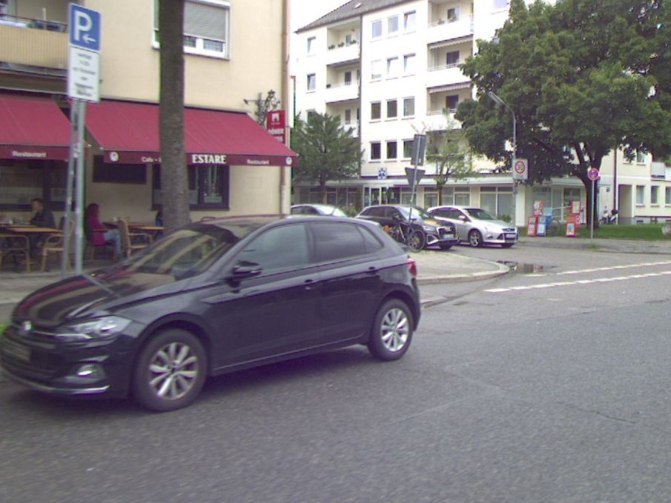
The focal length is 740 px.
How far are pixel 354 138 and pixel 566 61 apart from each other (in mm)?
24035

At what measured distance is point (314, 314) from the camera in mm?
6636

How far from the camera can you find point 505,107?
3222 centimetres

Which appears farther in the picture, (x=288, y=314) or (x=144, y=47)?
(x=144, y=47)

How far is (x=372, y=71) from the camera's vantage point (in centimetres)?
5445

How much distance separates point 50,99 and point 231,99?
4.38 metres

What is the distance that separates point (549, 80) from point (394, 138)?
24.6 metres

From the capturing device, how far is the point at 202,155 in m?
14.9

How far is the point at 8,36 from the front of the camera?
14.3 meters

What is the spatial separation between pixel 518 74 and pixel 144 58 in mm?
20322

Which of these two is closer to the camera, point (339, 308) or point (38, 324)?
point (38, 324)

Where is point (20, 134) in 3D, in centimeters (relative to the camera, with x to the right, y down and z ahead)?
(-547, -198, 1307)

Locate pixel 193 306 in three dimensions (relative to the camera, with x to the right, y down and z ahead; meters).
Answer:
(-1.08, 0.40, 5.79)

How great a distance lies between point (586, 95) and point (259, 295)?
24.9 metres

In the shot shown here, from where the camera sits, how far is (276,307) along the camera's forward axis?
6314mm

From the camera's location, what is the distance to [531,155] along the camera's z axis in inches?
1337

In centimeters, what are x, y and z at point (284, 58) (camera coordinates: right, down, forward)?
(-128, -474, 1856)

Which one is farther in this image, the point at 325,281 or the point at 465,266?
the point at 465,266

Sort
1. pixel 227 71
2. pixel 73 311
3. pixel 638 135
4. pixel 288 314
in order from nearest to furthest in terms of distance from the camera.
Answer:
pixel 73 311 → pixel 288 314 → pixel 227 71 → pixel 638 135

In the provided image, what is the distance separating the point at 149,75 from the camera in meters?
16.5

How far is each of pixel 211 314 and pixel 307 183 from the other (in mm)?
55065

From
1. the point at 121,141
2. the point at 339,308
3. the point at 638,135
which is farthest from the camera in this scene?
the point at 638,135

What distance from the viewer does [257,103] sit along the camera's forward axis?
18307 mm
